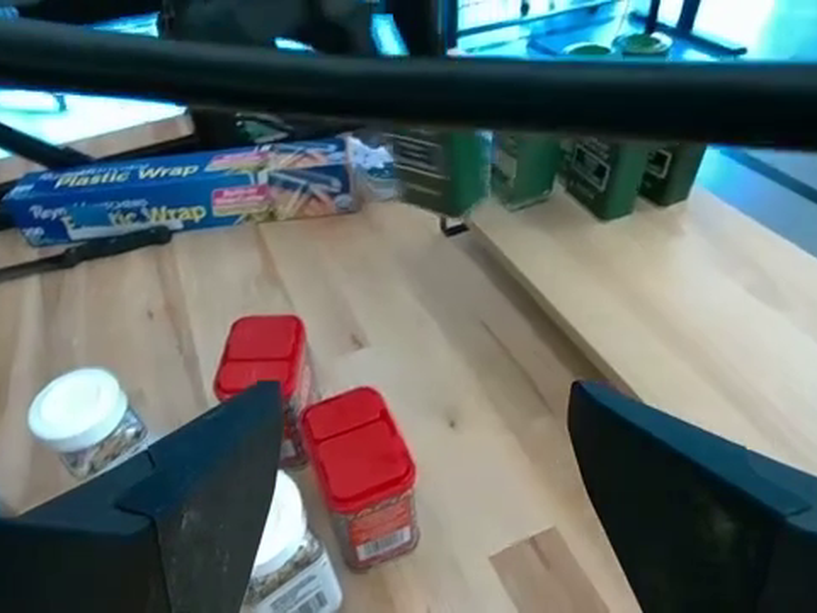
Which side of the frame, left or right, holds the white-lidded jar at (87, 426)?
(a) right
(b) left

b

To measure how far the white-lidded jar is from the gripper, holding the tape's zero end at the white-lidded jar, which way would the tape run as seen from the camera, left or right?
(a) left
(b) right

b

